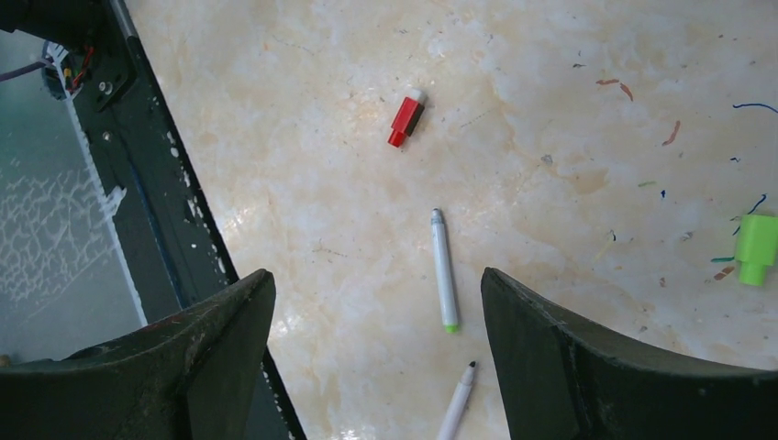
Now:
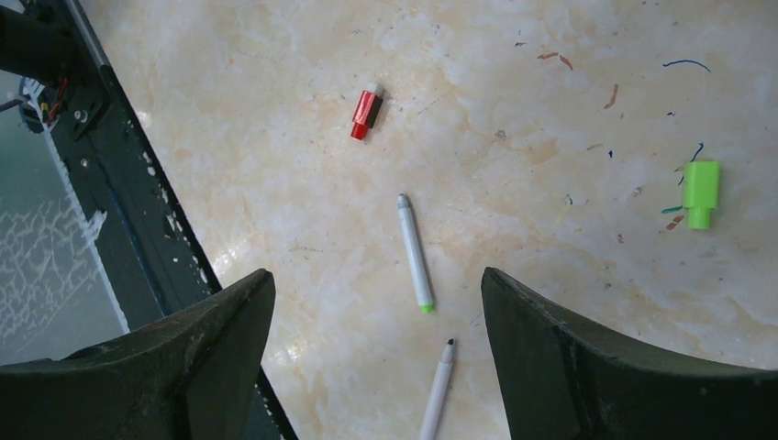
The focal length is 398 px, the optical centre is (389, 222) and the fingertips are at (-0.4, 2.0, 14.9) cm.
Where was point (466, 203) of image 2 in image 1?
[502, 226]
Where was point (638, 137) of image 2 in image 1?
[695, 179]
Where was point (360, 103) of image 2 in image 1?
[400, 109]
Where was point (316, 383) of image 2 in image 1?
[329, 386]
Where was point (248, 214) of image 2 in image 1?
[272, 209]
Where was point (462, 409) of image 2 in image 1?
[477, 432]
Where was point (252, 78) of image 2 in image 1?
[287, 68]
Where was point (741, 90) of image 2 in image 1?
out of view
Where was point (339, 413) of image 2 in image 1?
[350, 419]
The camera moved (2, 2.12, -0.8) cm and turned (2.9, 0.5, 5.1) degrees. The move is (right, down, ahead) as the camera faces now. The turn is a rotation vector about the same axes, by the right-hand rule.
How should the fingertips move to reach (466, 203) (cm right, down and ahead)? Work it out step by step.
Same point in image 1: (502, 226)
Lens distortion: small
Without the rotation = (502, 226) rotated by (-2.9, -0.5, -5.1) degrees = (499, 236)
Disparity in x = 499 - 466 = 33 px
Pixels from centre = 499 - 389 = 110 px
Depth = (focal length * move right - pixels from centre * move ahead) / disparity = (398 * 2 - 110 * (-0.8)) / 33 = (796 - (-88)) / 33 = 884 / 33 = 26.8 cm
Right of the camera = (x - centre x) * depth / focal length = (466 - 389) * 26.8 / 398 = 5.2 cm
Down from the camera = (y - centre y) * depth / focal length = (203 - 222) * 26.8 / 398 = -1.3 cm
From the fingertips = (right, down, depth) - fingertips = (5.2, -1.3, 26.8) - (-0.4, 2.0, 14.9) = (5.6, -3.3, 11.9) cm
Between the fingers? no
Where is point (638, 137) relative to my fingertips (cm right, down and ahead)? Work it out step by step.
Same point in image 1: (695, 179)
Lens distortion: small
Without the rotation = (695, 179) rotated by (-2.9, -0.5, -5.1) degrees = (684, 173)
Disparity in x = 684 - 638 = 46 px
Pixels from centre = 684 - 389 = 295 px
Depth = (focal length * move right - pixels from centre * move ahead) / disparity = (398 * 2 - 295 * (-0.8)) / 46 = (796 - (-236)) / 46 = 1032 / 46 = 22.4 cm
Right of the camera: about 14.2 cm
Down from the camera: about -4.9 cm
From the fingertips = (right, down, depth) - fingertips = (14.2, -4.9, 22.4) - (-0.4, 2.0, 14.9) = (14.6, -6.9, 7.5) cm
Between the fingers? no
